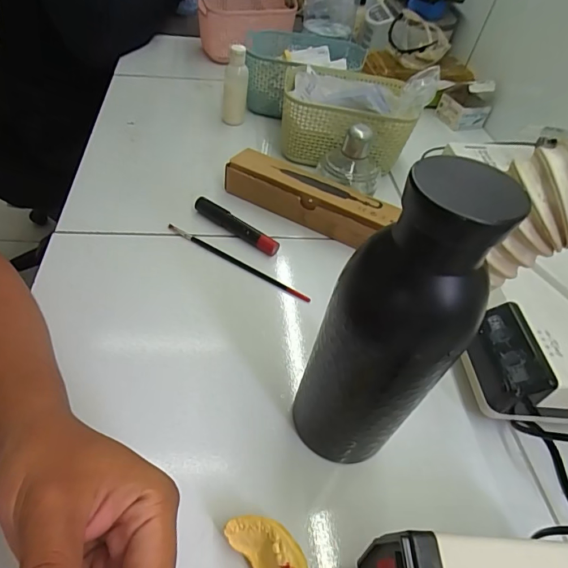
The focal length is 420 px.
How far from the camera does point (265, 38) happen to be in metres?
0.634

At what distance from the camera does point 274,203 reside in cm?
47.4

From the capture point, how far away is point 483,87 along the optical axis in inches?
25.03

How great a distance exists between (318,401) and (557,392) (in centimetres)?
16.6

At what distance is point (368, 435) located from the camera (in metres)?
0.261

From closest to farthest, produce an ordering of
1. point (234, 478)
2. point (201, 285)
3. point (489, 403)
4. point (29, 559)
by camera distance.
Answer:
1. point (29, 559)
2. point (234, 478)
3. point (489, 403)
4. point (201, 285)

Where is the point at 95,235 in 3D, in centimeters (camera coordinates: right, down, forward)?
(-20.0, -5.0, 42.0)

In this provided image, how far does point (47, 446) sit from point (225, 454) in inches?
5.87

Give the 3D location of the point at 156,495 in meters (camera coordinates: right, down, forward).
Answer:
(-0.056, 0.093, 0.172)

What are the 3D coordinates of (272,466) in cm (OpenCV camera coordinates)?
(-1.0, 13.1, 29.1)

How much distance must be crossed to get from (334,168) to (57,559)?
0.437 metres

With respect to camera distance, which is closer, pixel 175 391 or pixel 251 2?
pixel 175 391

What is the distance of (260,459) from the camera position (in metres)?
0.294

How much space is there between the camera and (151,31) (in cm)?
81.4

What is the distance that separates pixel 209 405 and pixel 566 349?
26.5 centimetres

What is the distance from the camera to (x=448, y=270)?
179 millimetres

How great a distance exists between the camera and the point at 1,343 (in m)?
0.236

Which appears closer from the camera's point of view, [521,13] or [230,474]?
[230,474]

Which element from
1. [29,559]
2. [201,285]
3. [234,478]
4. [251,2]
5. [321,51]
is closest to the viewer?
[29,559]

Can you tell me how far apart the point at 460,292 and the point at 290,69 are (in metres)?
0.474

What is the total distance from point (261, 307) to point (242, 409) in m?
0.099

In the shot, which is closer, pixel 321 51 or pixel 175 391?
pixel 175 391

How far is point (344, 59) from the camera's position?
630 millimetres
